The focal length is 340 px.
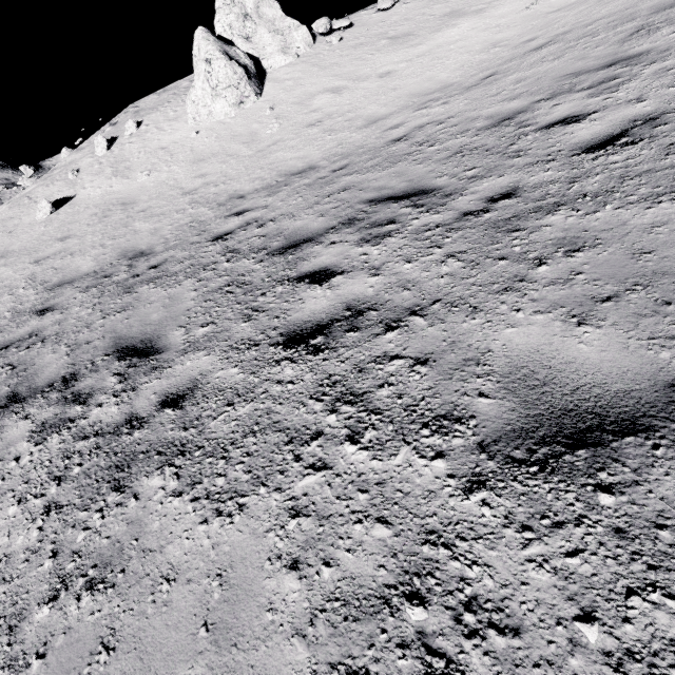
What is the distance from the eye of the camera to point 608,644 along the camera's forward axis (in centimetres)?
119

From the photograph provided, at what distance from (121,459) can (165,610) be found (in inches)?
56.1

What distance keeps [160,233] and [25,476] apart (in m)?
6.11

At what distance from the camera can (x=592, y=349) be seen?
2.02 m

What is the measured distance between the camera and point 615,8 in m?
7.32

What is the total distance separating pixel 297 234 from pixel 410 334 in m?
3.13

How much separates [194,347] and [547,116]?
234 inches

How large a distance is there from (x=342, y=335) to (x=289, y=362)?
0.53m

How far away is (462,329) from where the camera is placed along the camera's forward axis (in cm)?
255

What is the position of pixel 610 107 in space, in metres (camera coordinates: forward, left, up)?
(4.46, -3.60, 3.04)

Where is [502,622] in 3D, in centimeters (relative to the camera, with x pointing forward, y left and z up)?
(133, -65, -112)

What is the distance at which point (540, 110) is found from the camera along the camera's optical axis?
5.26 metres

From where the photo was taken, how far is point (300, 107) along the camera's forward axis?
11.2m

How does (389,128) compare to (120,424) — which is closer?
(120,424)

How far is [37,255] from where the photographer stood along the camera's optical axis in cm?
887

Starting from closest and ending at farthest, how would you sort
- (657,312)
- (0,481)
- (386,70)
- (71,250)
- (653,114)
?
(657,312)
(0,481)
(653,114)
(71,250)
(386,70)

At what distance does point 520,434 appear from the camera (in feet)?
5.99

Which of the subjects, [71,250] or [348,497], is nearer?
[348,497]

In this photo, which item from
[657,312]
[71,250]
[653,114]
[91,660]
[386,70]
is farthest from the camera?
[386,70]

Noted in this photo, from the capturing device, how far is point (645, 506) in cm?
142

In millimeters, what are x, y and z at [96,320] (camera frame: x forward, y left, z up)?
(5250, 3749, 271)

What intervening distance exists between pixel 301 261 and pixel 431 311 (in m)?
2.21

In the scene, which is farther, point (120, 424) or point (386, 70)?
point (386, 70)
